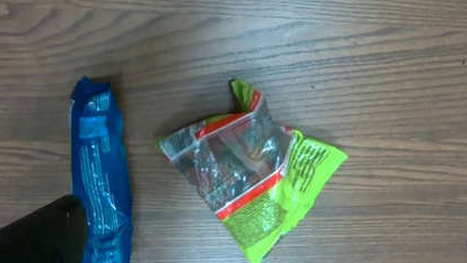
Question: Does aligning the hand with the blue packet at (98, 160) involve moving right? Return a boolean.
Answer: False

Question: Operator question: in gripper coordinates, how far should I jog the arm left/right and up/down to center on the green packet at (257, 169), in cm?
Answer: 1.3 cm left and 13.6 cm down.

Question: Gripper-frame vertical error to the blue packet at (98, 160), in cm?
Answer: 11.6 cm down.

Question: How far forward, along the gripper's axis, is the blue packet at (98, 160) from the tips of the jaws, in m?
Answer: 0.175 m.

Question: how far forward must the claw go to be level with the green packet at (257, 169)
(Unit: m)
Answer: 0.189 m.

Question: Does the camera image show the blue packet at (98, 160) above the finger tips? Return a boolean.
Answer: True.

